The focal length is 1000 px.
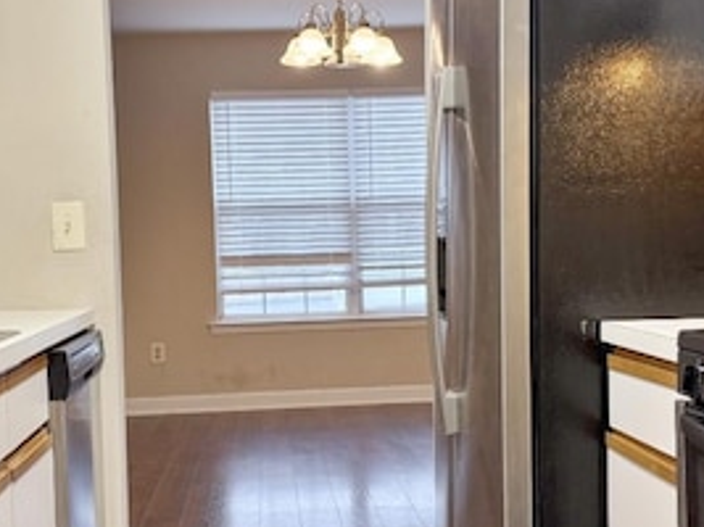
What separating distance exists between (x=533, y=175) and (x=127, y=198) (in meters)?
4.75

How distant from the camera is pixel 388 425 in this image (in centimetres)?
569

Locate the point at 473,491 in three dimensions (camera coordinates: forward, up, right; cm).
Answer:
(224, -52, 27)

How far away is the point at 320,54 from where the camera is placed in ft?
15.5

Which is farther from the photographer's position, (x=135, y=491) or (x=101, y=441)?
(x=135, y=491)

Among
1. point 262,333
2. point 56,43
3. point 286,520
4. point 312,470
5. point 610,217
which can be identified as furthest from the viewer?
point 262,333

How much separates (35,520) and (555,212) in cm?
119

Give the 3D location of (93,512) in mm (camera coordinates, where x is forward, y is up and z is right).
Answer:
(2538, -643, -666)

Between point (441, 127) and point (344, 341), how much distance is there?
13.7 feet

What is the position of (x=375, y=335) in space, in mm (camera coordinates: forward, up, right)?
(6549, -480, 152)

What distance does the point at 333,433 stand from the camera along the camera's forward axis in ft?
18.0

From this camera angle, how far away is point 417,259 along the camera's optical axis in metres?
6.68

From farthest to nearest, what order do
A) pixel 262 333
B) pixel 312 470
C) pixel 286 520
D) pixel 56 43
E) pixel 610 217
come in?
pixel 262 333 > pixel 312 470 > pixel 286 520 > pixel 56 43 > pixel 610 217

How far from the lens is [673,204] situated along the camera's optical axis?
6.47ft

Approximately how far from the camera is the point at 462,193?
2260mm

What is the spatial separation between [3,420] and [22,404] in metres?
0.15

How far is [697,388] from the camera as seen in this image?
4.81 feet

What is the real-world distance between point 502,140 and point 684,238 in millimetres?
403

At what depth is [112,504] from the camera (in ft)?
8.83

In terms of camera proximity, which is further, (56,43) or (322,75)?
(322,75)

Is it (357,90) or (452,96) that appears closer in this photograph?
(452,96)

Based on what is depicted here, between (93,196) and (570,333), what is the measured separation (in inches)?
53.8

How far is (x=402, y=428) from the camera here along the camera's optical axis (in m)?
5.60
